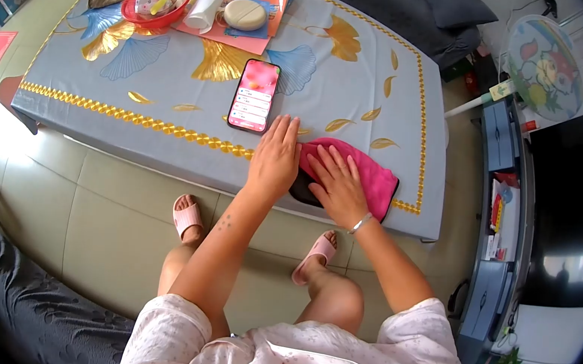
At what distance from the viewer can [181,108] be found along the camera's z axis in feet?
1.278

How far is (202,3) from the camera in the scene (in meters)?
0.378

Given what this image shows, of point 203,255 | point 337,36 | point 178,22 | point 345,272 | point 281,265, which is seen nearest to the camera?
point 203,255

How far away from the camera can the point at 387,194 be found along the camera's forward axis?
496 mm

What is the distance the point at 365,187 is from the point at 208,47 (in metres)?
0.460

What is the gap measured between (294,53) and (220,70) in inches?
7.12

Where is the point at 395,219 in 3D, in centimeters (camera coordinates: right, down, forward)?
(25.5, 9.4, 52.2)

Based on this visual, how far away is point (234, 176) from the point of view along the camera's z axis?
1.367ft

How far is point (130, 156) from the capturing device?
363 millimetres

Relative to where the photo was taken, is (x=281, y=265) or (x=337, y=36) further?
(x=281, y=265)

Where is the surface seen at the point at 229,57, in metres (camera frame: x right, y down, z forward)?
(-0.130, -0.270, 0.434)

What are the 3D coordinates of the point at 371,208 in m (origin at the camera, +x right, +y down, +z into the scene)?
(0.177, 0.059, 0.487)

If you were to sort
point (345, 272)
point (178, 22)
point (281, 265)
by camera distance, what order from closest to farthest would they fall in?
point (178, 22) < point (281, 265) < point (345, 272)

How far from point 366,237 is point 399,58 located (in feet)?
1.903

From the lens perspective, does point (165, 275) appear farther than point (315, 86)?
No

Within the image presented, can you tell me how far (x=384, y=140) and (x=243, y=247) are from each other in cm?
41.5

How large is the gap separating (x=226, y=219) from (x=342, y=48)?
51.1 centimetres

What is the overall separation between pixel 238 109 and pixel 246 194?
0.174 metres

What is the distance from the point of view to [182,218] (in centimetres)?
73.2

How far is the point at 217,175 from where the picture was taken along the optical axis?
407mm

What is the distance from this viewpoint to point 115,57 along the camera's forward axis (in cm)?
34.8

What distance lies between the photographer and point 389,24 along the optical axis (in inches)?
36.73
